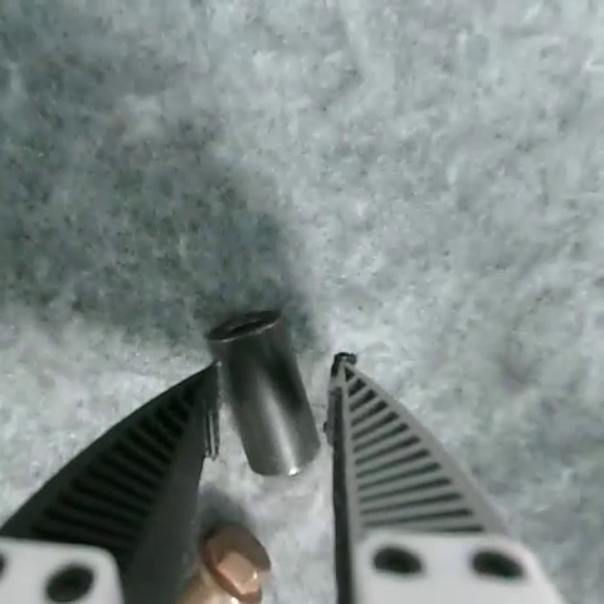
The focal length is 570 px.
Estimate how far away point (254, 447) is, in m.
0.128
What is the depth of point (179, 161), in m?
0.128
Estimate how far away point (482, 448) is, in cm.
14.7
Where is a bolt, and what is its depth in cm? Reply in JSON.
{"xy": [233, 564], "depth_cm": 13.1}
